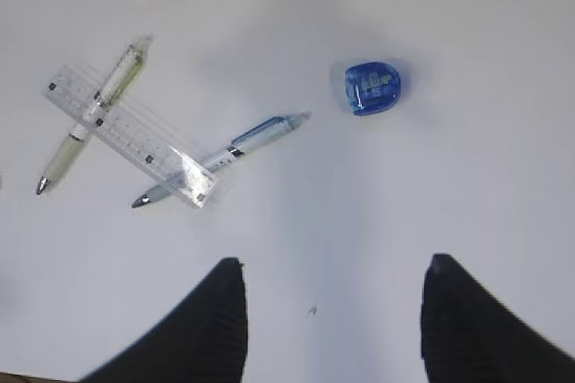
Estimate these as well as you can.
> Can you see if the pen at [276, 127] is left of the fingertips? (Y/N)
Y
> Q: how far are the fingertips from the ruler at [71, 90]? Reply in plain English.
The distance from the fingertips to the ruler is 371 millimetres.
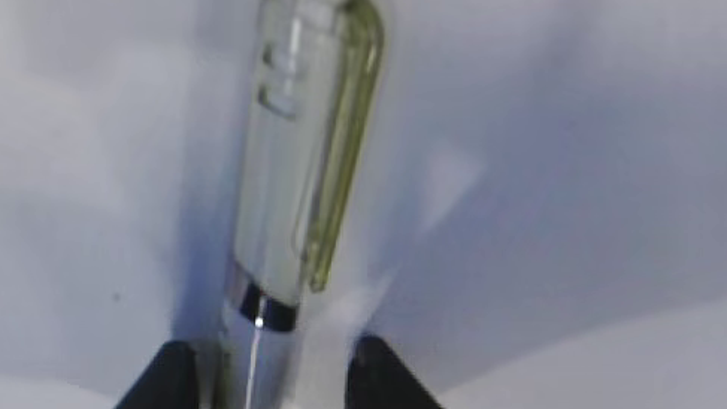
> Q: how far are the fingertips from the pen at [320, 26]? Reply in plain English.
The distance from the fingertips to the pen is 59 millimetres.
